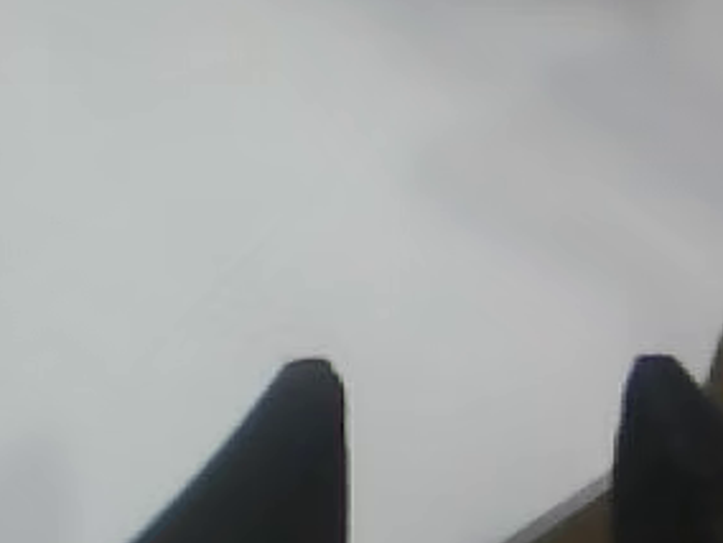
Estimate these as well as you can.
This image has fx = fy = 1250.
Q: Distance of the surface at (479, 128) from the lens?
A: Around 42.5 cm.
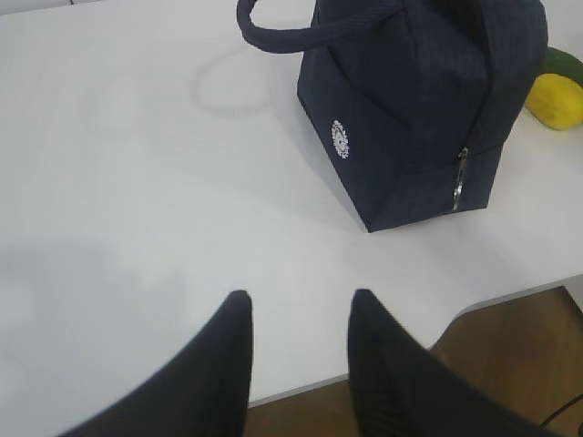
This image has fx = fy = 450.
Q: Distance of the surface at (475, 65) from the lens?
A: Around 28.9 cm.
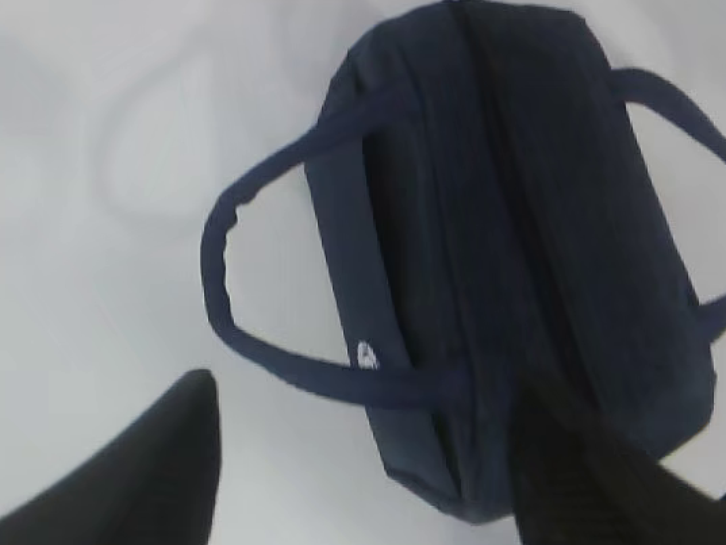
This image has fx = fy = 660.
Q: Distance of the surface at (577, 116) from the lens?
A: Around 28.7 cm.
